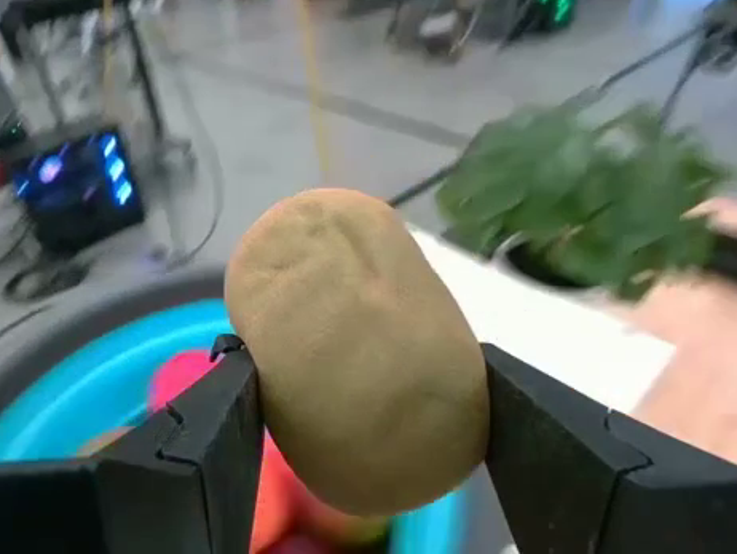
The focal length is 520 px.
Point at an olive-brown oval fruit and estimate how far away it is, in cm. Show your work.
Pixel: (348, 321)
Edge pixels: (281, 202), (430, 500)
Apparent span = sqrt((430 - 281)^2 + (500 - 202)^2) = 333 px
Actual span ≈ 6.3 cm
Distance from the camera = focal length * actual span / apparent span = 520 * 6.3 / 333 = 9.8 cm
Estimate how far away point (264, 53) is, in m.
4.696
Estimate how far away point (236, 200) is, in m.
2.574
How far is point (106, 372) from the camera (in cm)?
24.4
